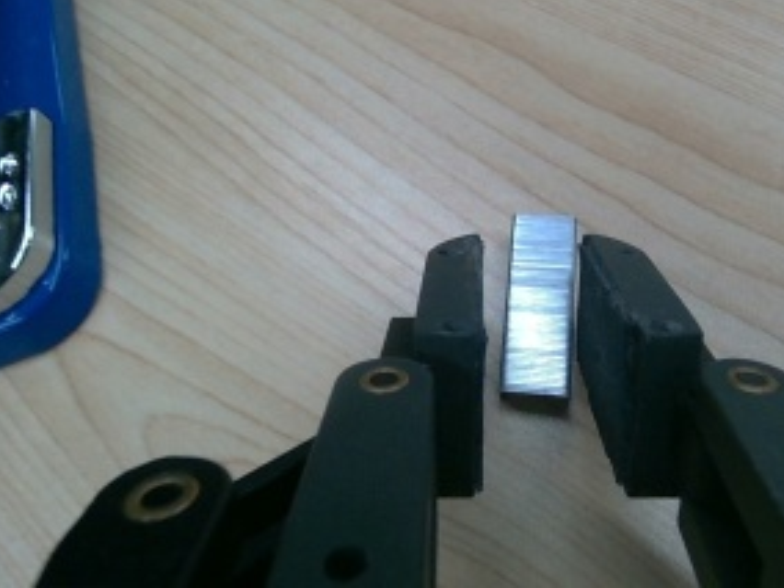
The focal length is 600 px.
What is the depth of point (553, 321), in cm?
9.4
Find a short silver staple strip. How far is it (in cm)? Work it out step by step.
Position in the image: (539, 305)
Edges: (535, 394), (547, 215)
Size in the image = √((547 - 535)² + (394 - 215)²) = 179 px
Real size ≈ 3.0 cm
Depth = focal length · real size / size in the image = 600 · 3.0 / 179 = 10.1 cm
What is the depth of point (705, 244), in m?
0.123
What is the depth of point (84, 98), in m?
0.150
